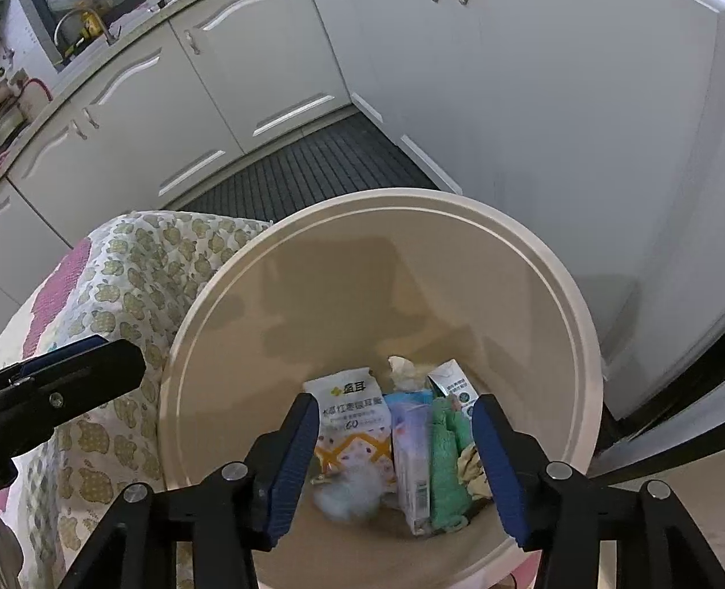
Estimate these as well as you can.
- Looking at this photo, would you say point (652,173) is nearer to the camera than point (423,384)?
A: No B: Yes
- B
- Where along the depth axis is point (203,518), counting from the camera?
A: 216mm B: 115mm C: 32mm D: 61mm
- D
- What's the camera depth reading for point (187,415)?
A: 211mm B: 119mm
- A
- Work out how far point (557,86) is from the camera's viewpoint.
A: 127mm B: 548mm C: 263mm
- C
